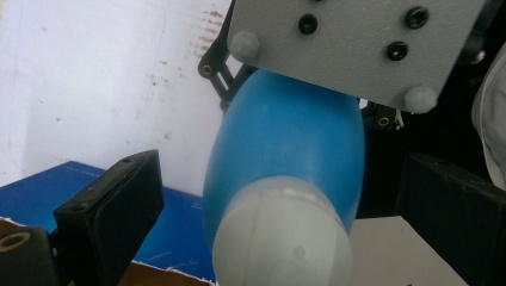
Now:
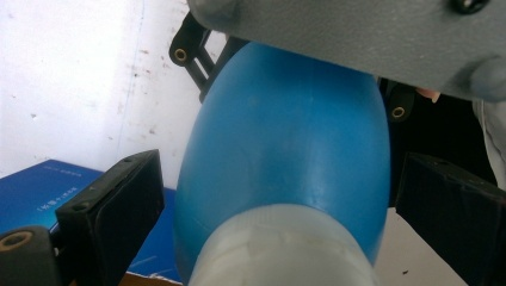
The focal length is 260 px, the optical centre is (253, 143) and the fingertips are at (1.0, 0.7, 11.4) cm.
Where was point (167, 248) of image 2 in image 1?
[181, 243]
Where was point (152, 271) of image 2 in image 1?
[168, 264]
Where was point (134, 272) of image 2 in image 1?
[152, 265]
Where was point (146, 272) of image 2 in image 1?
[162, 265]
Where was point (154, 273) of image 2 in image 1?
[170, 267]
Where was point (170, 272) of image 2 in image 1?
[183, 266]
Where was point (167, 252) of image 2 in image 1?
[181, 247]
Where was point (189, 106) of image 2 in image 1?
[202, 114]
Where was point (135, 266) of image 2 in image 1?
[153, 259]
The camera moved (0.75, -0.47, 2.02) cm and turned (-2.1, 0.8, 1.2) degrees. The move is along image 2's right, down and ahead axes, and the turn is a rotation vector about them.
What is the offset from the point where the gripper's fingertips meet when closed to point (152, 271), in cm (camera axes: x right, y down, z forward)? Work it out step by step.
In image 1: (168, 264)
Lens distortion: small
With the camera's turn undone = (168, 264) rotated by (2.1, -0.8, -1.2) degrees = (168, 255)
Disparity in x = 168 - 152 = 16 px
Pixels from centre = 168 - 253 = -85 px
Depth = (focal length × move right - pixels from centre × move ahead) / disparity = (260 × 0.75 - (-85) × 2.02) / 16 = (195 - (-171.7)) / 16 = 366.7 / 16 = 22.9 cm
Right of the camera ≈ -9.0 cm
Down from the camera ≈ 11.4 cm
From the fingertips = (right, down, depth) - fingertips = (-9.0, 11.4, 22.9) - (1.0, 0.7, 11.4) = (-10.0, 10.7, 11.5) cm
Is that point where the fingertips would close? no
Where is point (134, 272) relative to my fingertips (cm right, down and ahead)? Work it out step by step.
In image 1: (152, 265)
Lens distortion: small
With the camera's turn undone = (152, 265) rotated by (2.1, -0.8, -1.2) degrees = (152, 256)
Disparity in x = 152 - 134 = 18 px
Pixels from centre = 152 - 253 = -101 px
Depth = (focal length × move right - pixels from centre × move ahead) / disparity = (260 × 0.75 - (-101) × 2.02) / 18 = (195 - (-204.02)) / 18 = 399.02 / 18 = 22.2 cm
Right of the camera ≈ -10.3 cm
Down from the camera ≈ 11.2 cm
From the fingertips = (right, down, depth) - fingertips = (-10.3, 11.2, 22.2) - (1.0, 0.7, 11.4) = (-11.3, 10.5, 10.8) cm
Is that point where the fingertips would close? no
